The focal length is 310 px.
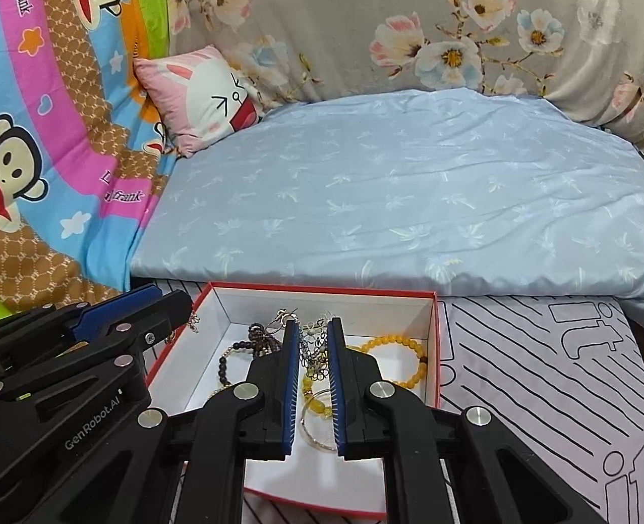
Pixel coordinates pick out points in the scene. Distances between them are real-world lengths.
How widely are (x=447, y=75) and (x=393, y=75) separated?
0.180 metres

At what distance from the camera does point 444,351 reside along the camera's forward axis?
27.8 cm

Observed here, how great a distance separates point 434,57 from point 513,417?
38.40 inches

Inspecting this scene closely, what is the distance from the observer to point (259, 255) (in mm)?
387

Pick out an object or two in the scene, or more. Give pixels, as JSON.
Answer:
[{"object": "yellow beaded bracelet", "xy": [393, 349]}, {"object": "dark beaded bracelet", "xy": [256, 336]}, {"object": "thin metal bangle", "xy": [317, 429]}]

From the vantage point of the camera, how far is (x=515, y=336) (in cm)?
26.8

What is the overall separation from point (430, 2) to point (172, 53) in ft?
2.707

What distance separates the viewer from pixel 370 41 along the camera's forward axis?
0.784m

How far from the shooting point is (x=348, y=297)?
283 millimetres

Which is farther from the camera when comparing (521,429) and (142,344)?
(521,429)

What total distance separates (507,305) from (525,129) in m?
0.613

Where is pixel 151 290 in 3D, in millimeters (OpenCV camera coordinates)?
(-97, 17, 159)

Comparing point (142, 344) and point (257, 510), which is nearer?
point (142, 344)

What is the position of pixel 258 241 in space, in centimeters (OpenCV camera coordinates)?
(-8.4, -2.7, 41.1)

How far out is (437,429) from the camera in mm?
66

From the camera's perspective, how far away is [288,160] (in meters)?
0.624

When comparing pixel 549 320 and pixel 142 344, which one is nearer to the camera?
pixel 142 344

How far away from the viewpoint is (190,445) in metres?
0.060
